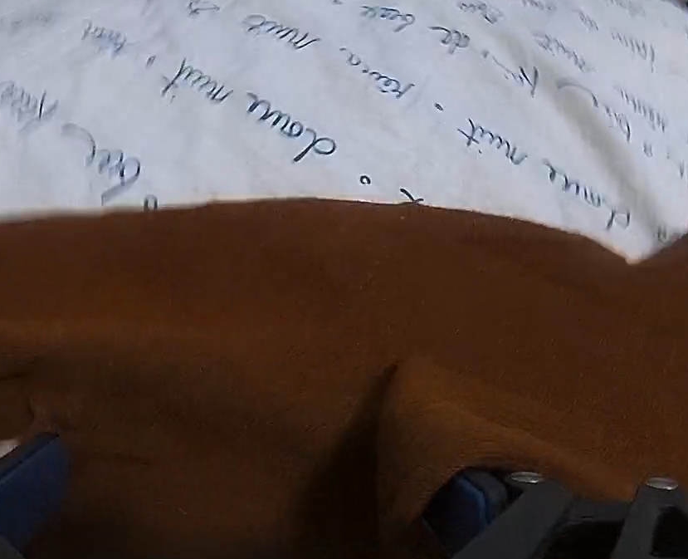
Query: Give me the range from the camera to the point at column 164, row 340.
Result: 0.187 metres.
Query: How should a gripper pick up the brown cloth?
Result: Pinch a raised fold and lift gently.
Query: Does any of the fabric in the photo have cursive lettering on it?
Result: Yes, there is cursive lettering on some of the fabric.
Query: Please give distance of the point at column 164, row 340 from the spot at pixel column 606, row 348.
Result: 0.163 metres.
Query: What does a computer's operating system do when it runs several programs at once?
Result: It shares the processor's time and the memory among the programs.
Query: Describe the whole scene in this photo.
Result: A plain brown cloth with soft folds fills the lower part of the view. Behind it lies a white sheet-like fabric printed with dark handwriting-style words, which appear upside down. Dark gripper parts with blue pieces show at the bottom edge.
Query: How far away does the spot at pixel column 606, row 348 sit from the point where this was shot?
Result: 0.225 metres.
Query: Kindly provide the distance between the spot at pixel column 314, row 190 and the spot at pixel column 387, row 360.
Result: 0.090 metres.
